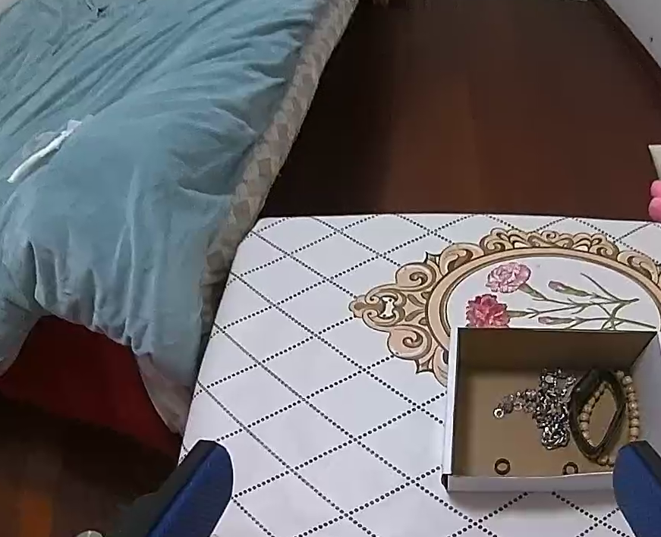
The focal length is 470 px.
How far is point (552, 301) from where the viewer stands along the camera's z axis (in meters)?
0.420

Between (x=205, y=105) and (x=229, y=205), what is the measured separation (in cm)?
13.1

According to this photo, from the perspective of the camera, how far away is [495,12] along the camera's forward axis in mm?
1851

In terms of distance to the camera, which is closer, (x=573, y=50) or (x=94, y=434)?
(x=94, y=434)

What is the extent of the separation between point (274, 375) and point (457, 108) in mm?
1222

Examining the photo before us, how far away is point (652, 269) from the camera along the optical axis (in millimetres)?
413

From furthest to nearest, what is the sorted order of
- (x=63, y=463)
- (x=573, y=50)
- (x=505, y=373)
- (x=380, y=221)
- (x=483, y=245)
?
(x=573, y=50)
(x=63, y=463)
(x=380, y=221)
(x=483, y=245)
(x=505, y=373)

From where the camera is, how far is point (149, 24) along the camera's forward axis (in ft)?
3.002

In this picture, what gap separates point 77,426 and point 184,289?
0.805 m

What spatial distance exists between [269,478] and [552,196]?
3.369 ft

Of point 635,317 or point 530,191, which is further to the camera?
point 530,191

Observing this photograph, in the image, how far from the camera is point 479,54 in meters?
1.603

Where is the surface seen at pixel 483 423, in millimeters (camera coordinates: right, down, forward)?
(126, 131, 363)

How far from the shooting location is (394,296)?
1.521 ft

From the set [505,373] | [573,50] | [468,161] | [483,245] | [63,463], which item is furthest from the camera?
[573,50]

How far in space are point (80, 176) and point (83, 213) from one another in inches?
1.88

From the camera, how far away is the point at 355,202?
1206 millimetres

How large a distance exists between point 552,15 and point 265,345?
213.7 centimetres

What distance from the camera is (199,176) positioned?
1.682 ft

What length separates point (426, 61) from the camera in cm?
161.6

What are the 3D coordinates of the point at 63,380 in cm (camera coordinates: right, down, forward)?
(-40.4, 15.1, 59.6)

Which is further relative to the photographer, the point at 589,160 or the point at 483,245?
the point at 589,160

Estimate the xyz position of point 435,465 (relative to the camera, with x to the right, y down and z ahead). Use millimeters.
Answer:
(83, 162, 352)
